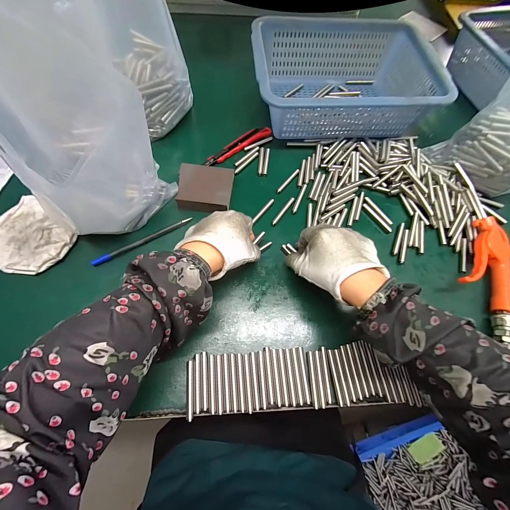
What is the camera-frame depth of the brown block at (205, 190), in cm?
37.9
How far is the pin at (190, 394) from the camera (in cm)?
27.0
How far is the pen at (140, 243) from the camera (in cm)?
35.0
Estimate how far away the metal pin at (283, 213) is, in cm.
37.9
